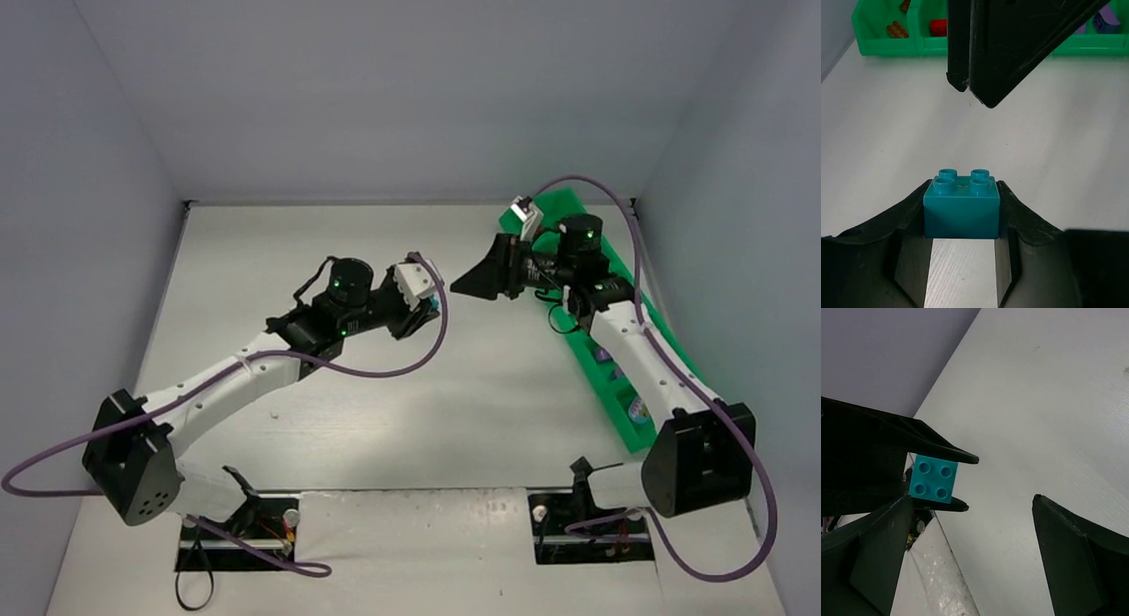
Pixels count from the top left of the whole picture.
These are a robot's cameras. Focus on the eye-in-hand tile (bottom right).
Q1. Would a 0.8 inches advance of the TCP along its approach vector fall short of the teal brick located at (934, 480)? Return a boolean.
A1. true

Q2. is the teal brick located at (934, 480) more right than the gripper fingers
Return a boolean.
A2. false

